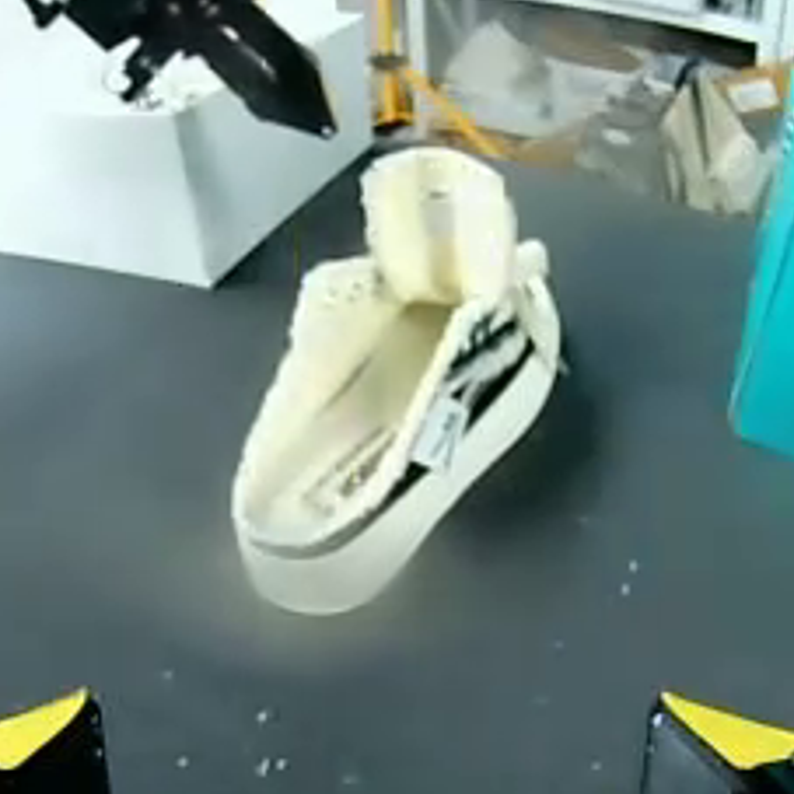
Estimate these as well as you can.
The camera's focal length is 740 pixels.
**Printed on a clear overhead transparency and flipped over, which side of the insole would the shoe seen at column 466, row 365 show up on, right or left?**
left

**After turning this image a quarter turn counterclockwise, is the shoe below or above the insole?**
above

